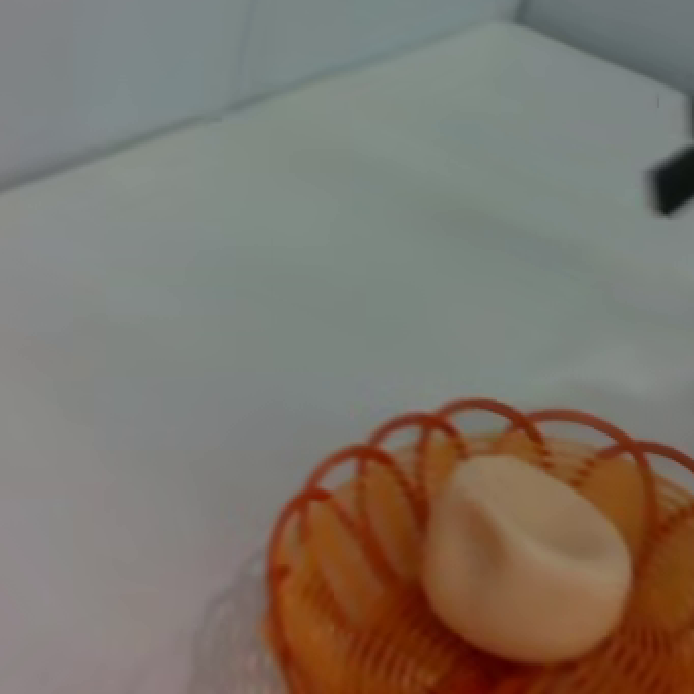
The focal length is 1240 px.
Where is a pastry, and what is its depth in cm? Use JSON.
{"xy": [526, 554], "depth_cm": 33.1}
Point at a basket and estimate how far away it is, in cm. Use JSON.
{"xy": [328, 538], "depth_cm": 34.1}
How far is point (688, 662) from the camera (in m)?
0.359
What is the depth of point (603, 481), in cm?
40.4
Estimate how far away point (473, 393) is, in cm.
49.6
